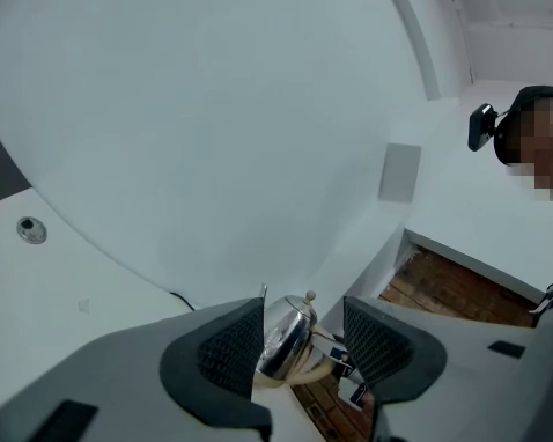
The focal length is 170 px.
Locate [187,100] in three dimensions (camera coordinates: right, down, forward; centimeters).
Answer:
(-19.6, -25.2, 31.1)

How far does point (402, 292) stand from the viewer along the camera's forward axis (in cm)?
53.4

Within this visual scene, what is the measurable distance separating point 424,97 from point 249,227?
1.01 meters

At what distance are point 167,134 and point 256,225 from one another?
0.994 feet

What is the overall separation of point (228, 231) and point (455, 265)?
0.79 m

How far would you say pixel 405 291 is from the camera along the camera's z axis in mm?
527

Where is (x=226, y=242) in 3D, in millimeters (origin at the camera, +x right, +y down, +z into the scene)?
(-133, 57, 459)

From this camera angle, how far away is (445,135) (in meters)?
0.49

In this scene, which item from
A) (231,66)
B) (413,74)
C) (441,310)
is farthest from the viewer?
(413,74)

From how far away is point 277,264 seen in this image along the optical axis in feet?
1.79

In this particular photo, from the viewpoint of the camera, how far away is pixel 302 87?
0.39 meters

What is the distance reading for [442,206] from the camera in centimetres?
46.6

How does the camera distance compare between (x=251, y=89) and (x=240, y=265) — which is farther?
(x=240, y=265)

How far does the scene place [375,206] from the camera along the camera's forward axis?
24.50 inches

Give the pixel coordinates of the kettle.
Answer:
(285, 340)

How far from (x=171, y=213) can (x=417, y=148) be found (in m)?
0.76

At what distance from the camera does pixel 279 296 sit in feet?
1.93

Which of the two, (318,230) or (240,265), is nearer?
(240,265)
